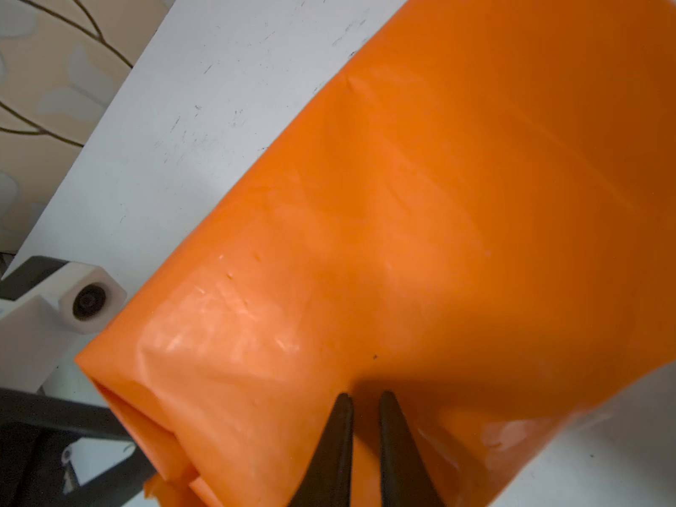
Q1. Distance between the point at (470, 124) and the point at (309, 338) please
Give it in mm. A rough figure will do.
A1. About 84mm.

Q2. depth of the point at (470, 124)
Give it in mm. A rough figure will do.
A2. About 85mm.

Q3. What's the camera's distance to the point at (151, 200) (mm)? A rough figure will do.
A3. About 322mm.

Q4. depth of the point at (233, 330)
Give it in mm. A rough figure will do.
A4. About 104mm.

Q5. I'm trying to figure out if the point at (309, 338) or the point at (216, 71) is closer to the camera. Which?
A5. The point at (309, 338).

Q6. Quick one: depth of the point at (384, 353) (mm)? A rough figure will do.
A6. About 96mm.

Q7. At what distance from the camera does the point at (396, 422) appear (mm)? A rough figure will do.
A7. About 77mm.

